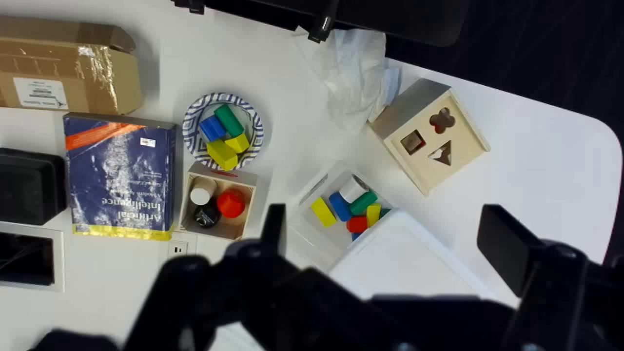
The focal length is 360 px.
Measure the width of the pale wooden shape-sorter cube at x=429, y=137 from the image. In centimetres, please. Roughly 14 cm.
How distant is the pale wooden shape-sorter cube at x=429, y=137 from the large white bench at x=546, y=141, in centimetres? 33 cm
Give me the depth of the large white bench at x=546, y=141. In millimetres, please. It's about 771 mm away.
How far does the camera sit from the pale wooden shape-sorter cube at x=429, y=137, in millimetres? Close to 623 mm.
